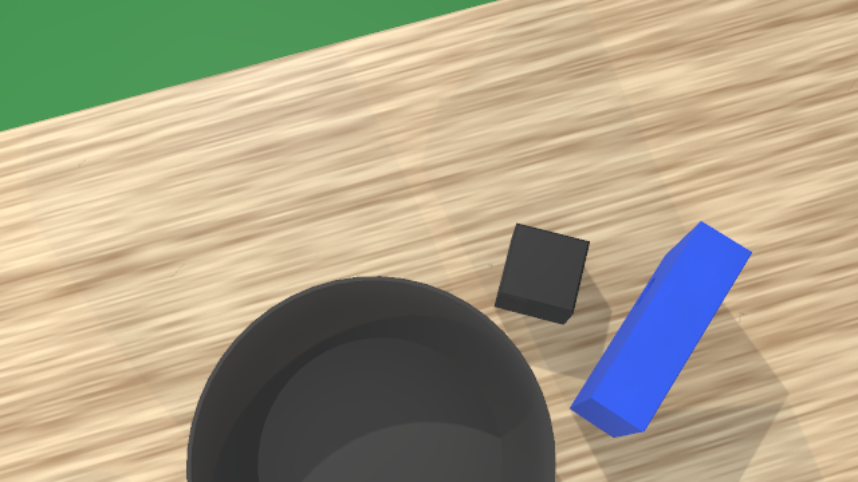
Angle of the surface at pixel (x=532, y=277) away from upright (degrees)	90
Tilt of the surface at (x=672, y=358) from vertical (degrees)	90
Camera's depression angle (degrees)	76
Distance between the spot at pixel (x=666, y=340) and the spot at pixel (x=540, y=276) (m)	0.07
